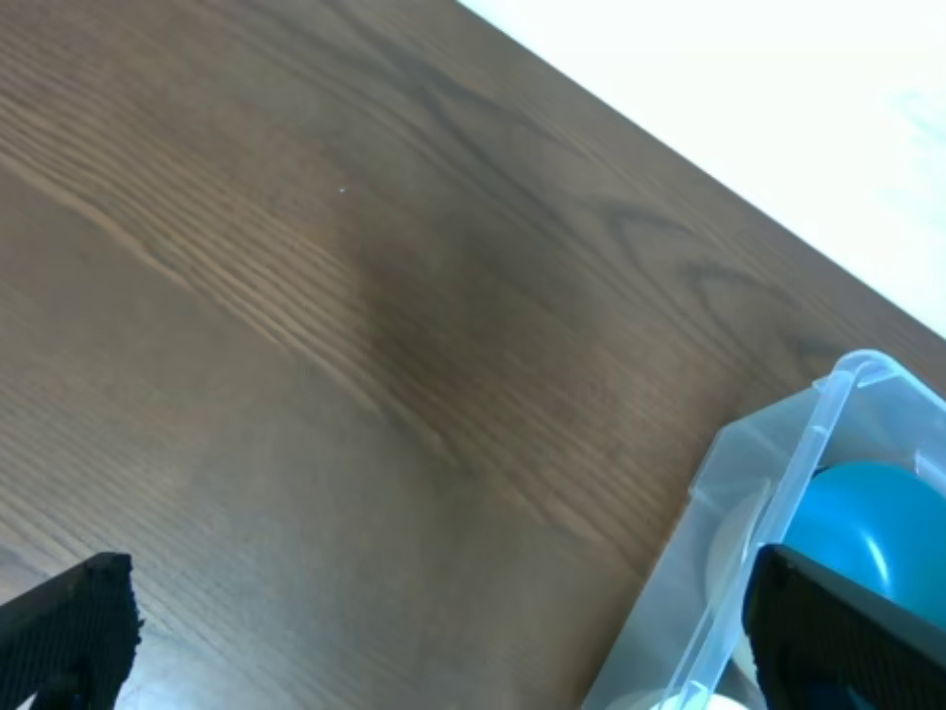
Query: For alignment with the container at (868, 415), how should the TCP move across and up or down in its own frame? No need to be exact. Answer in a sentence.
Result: The gripper should go 28 centimetres to the right and 14 centimetres down.
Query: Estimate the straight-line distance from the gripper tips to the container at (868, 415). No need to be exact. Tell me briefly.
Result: My estimate: 42 centimetres.
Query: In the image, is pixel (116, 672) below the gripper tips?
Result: Yes.
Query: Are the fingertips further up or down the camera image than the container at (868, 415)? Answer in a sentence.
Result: The fingertips are further down in the camera image.
